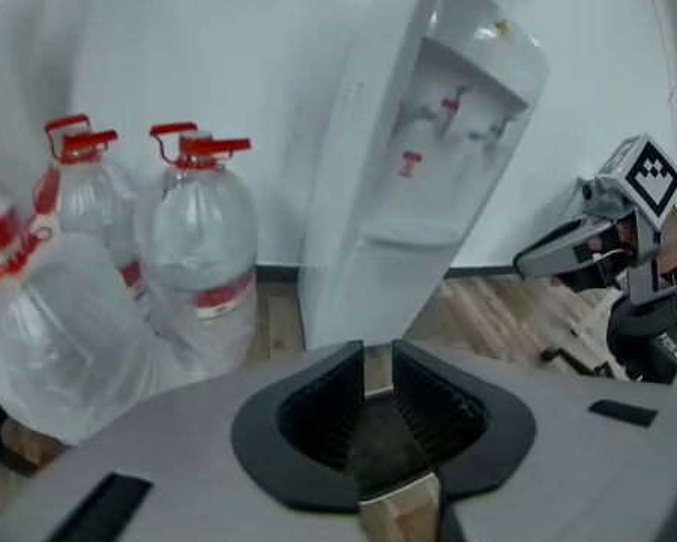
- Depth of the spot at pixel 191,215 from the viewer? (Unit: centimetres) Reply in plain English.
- The z-distance from the camera to the spot at pixel 191,215 is 36.0 centimetres.
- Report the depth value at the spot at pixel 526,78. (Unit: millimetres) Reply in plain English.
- The spot at pixel 526,78 has a depth from the camera of 202 millimetres.
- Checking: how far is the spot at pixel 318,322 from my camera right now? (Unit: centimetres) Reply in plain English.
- The spot at pixel 318,322 sits 56.3 centimetres from the camera.
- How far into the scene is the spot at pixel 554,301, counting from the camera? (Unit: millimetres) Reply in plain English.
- From the viewpoint of this photo, the spot at pixel 554,301 is 1116 millimetres away.
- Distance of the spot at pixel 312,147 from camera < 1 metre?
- Yes.
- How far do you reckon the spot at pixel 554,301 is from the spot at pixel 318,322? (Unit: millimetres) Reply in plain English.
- The real-world distance between the spot at pixel 554,301 and the spot at pixel 318,322 is approximately 1561 millimetres.
